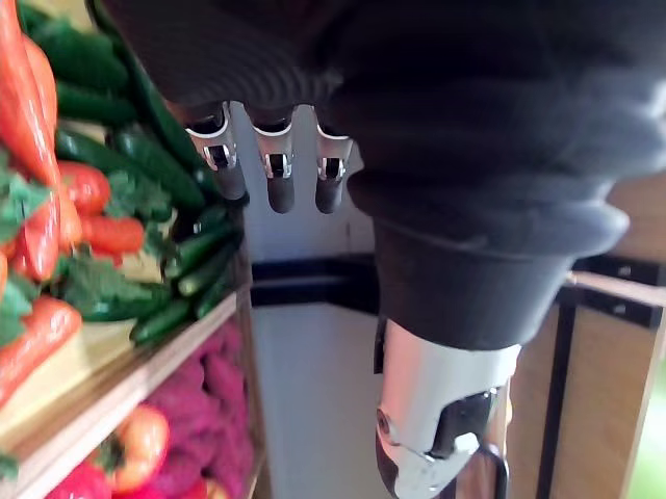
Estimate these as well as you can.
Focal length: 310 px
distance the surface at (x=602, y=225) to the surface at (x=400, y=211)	39mm
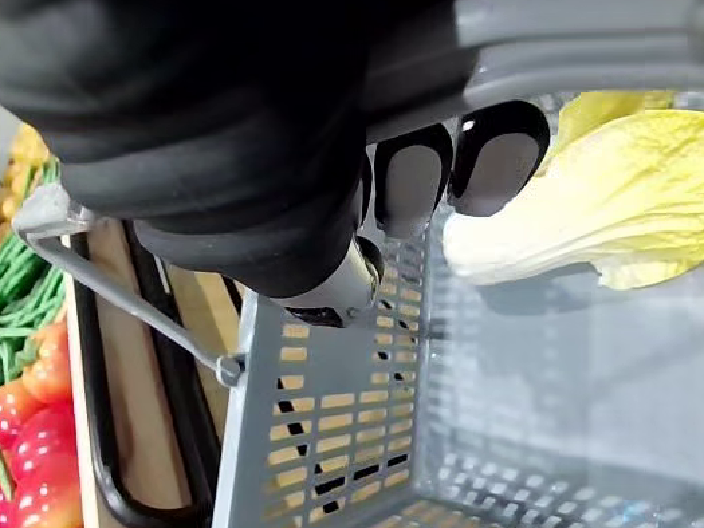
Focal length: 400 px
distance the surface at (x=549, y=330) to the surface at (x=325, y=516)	206mm
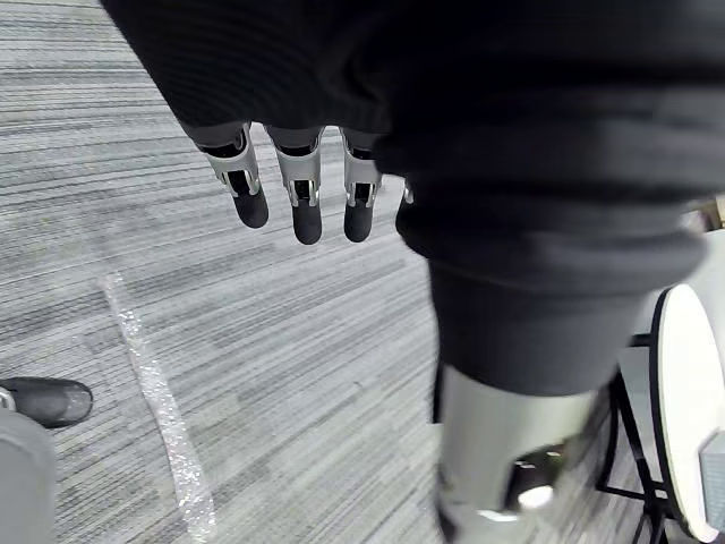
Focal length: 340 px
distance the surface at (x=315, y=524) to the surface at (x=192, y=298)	488mm
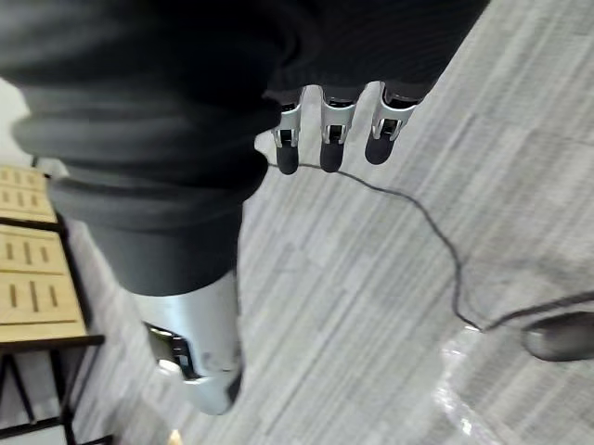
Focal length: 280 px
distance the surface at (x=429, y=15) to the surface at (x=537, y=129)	694mm
